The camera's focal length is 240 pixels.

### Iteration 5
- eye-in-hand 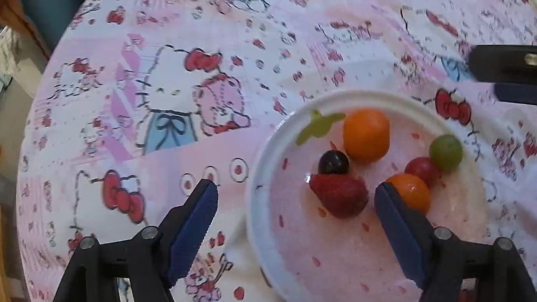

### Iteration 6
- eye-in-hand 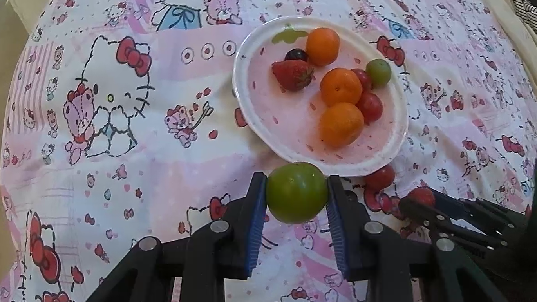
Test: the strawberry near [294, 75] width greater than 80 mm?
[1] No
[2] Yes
1
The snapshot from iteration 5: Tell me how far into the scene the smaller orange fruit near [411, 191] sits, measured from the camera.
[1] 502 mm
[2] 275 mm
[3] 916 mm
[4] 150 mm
4
